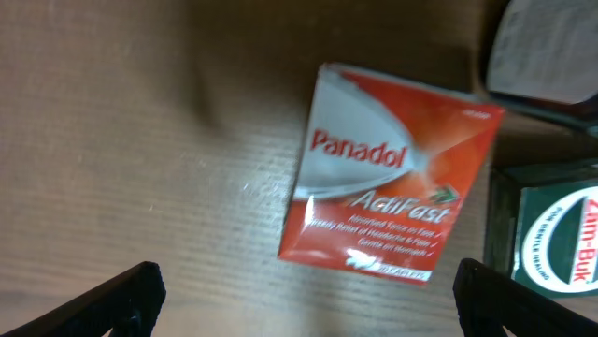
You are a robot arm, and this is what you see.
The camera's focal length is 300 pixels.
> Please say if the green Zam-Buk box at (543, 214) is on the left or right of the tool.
Right for the green Zam-Buk box at (543, 214).
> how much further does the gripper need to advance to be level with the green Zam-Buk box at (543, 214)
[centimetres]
Estimated 3.9 centimetres.
